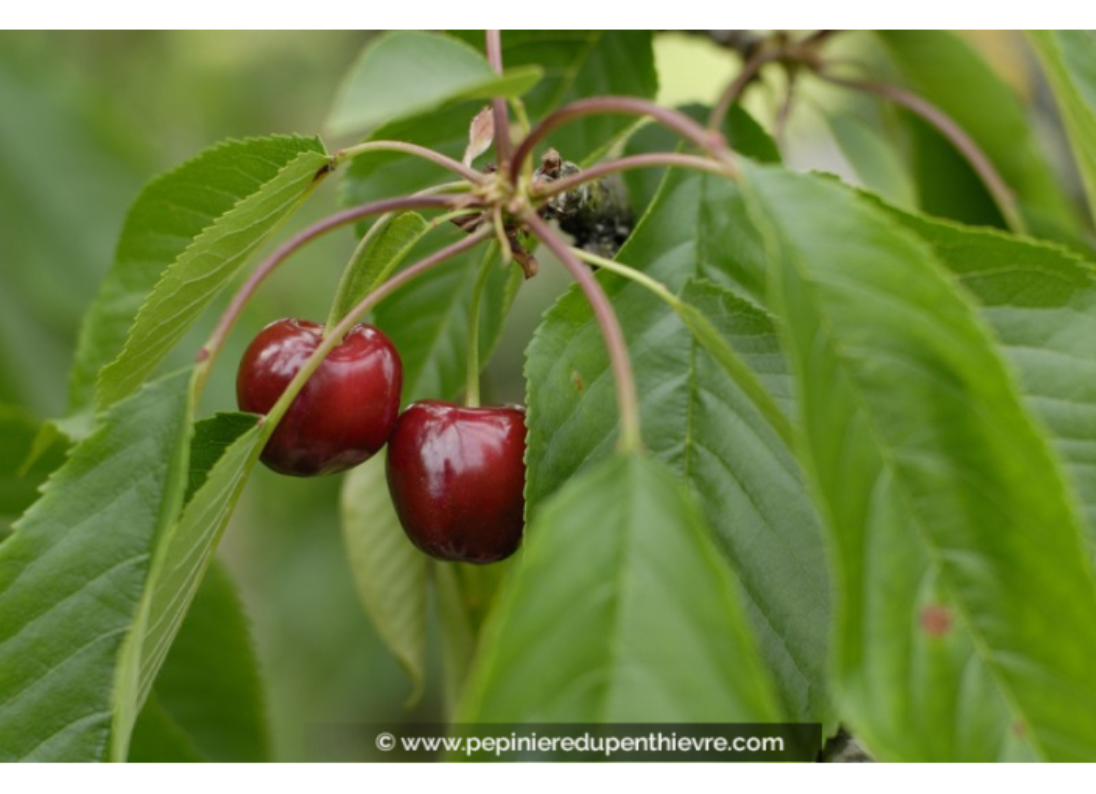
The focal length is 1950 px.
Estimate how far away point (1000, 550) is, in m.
0.239
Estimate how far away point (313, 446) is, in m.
0.290
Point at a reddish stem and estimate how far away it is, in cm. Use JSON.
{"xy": [606, 330], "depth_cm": 25.4}
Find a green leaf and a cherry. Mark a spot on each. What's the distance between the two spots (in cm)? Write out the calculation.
Green leaf: pixel (695, 421), depth ≈ 29.1 cm
Cherry: pixel (324, 399), depth ≈ 28.8 cm
Gap across the image ≈ 5.5 cm
Depth gap = 29.1 − 28.8 = 0.3 cm
Total distance = √(gap across the image² + depth gap²) = √(5.5² + 0.3²) = 5.5 cm
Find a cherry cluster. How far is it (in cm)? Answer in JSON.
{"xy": [421, 438], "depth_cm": 29.2}
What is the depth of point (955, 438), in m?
0.239
